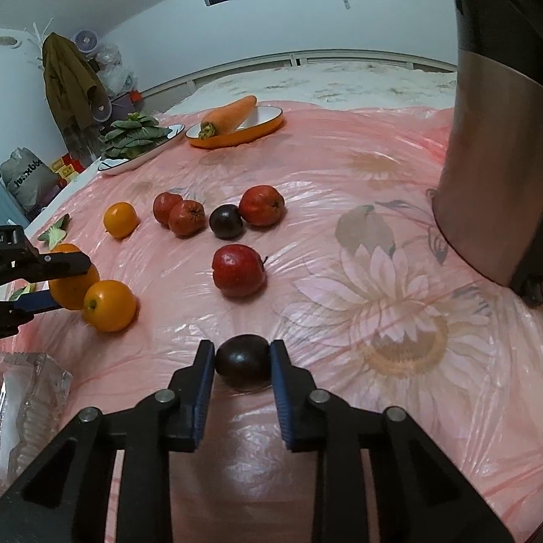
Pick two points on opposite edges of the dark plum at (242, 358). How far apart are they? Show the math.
Real size ≈ 2.8 cm
Endpoints: (242, 334), (243, 392)
Size in pixels = √((243 - 242)² + (392 - 334)²) = 58 px
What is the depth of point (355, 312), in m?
0.13
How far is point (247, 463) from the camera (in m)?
0.09
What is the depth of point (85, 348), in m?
0.17
